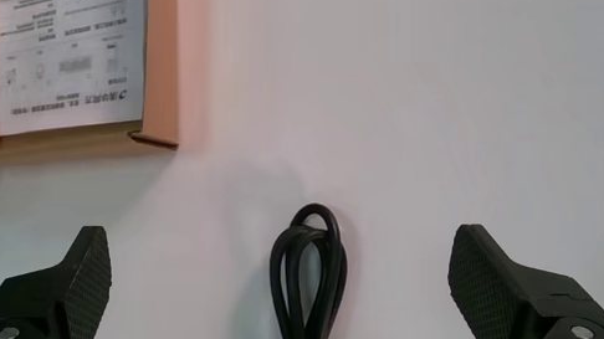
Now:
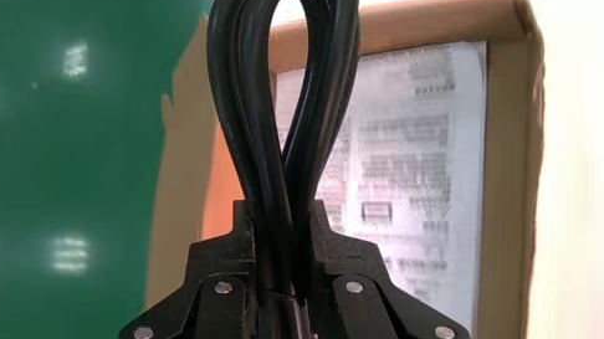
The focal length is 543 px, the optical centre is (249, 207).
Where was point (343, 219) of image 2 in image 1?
[54, 3]
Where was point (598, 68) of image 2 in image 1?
out of view
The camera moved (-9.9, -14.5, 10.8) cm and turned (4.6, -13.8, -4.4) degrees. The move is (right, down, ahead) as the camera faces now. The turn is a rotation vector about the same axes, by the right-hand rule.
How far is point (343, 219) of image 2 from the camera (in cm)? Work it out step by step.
Match in image 1: (54, 3)
Lens distortion: small
With the camera's turn undone = (54, 3) rotated by (-4.6, 13.8, 4.4) degrees = (209, 52)
Shift in y = 52 - 219 = -167 px
Pixels from centre = 52 - 207 = -155 px
Depth = (focal length * move down - pixels from centre * move ahead) / shift = (543 * (-14.5) - (-155) * 10.8) / (-167) = (-7873.5 - (-1674)) / (-167) = -6199.5 / (-167) = 37.1 cm
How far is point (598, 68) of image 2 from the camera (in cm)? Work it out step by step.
Match in image 1: out of view, so can't triangulate
Depth by eye: about 28.0 cm
